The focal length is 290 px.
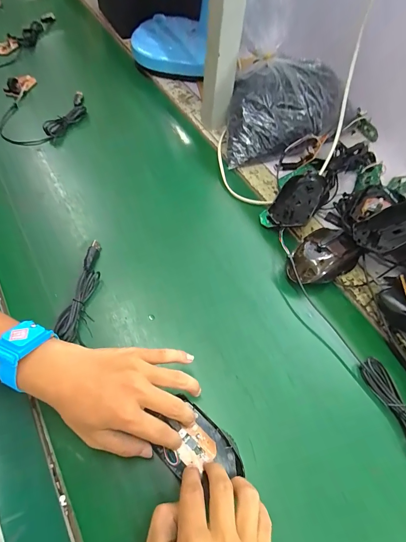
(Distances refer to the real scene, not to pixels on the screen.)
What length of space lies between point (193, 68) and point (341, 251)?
0.507 metres

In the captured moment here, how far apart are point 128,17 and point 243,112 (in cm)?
56.6

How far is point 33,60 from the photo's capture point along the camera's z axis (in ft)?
2.264

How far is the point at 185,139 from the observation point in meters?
0.601

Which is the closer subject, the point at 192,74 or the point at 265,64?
the point at 265,64

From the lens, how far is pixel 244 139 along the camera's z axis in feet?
1.710

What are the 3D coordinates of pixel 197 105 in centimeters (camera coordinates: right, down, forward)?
(-1.5, -31.8, 61.9)

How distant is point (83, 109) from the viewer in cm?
58.1

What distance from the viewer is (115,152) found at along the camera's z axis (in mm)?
610

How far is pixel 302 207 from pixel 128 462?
0.412 m

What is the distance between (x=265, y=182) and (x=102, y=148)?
0.328 m

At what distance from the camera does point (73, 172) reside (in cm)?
57.8

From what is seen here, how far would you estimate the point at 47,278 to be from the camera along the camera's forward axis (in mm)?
497

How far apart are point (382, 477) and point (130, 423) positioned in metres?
0.293

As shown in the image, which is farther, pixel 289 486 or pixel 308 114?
pixel 308 114

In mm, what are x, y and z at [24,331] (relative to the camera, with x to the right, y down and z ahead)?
(-162, 56, 252)

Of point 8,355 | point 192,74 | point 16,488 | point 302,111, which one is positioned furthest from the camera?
point 192,74

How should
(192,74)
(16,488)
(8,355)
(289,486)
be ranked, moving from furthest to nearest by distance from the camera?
(192,74), (289,486), (16,488), (8,355)

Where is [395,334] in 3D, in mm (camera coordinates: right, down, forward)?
(240, 82, 370)

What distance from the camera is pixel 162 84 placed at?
0.666 metres

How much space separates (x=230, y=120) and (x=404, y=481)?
559 mm

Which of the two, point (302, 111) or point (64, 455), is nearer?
point (64, 455)

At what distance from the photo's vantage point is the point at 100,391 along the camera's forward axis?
24.0cm
